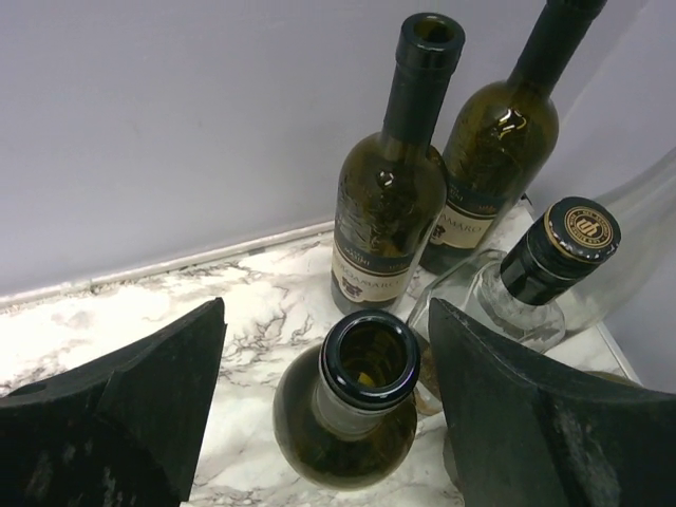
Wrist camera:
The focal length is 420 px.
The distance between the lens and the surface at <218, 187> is 39 centimetres.
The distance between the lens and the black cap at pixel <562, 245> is 15 centimetres.
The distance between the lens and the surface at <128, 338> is 40 centimetres.
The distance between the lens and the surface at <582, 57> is 39 centimetres.
